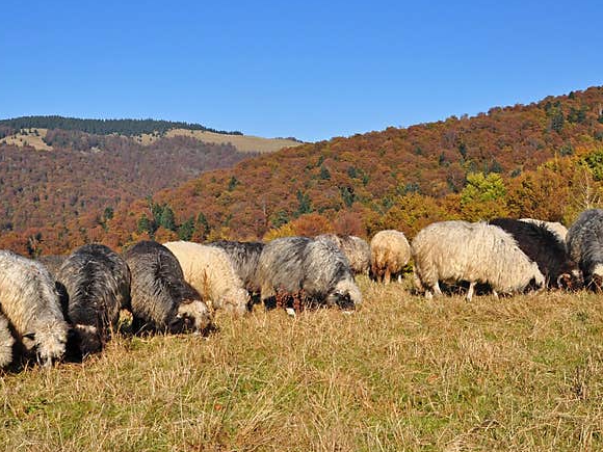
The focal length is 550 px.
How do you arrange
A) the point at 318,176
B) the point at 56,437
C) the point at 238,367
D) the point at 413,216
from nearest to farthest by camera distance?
1. the point at 56,437
2. the point at 238,367
3. the point at 413,216
4. the point at 318,176

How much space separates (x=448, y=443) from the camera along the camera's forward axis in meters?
5.38

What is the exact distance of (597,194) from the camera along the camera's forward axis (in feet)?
94.1

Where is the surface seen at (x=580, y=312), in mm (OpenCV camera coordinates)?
(5378, 1658, 11182)

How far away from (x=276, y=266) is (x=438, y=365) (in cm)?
697

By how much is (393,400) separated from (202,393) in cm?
223

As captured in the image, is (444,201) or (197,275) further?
(444,201)

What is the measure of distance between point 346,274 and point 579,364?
241 inches

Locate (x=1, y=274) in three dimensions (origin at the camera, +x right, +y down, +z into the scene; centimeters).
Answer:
(-502, 82, 895)

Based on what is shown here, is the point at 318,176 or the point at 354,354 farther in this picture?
the point at 318,176

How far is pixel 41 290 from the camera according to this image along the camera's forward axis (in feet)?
29.4

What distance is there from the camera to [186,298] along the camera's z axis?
10578 millimetres

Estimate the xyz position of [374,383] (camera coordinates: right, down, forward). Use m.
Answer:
(0.91, 1.98, 7.12)

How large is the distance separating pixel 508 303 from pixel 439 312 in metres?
1.49

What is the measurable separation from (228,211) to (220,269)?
2358 inches

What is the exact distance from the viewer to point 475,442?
5.47 m

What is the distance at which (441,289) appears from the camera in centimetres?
1569

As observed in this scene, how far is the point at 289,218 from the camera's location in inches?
2555

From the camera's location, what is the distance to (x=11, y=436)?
5436 millimetres

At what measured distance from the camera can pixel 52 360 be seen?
8.27m

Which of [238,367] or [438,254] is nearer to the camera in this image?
[238,367]

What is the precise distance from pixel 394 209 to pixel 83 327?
129ft

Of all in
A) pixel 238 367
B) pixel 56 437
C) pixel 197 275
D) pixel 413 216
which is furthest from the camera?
pixel 413 216
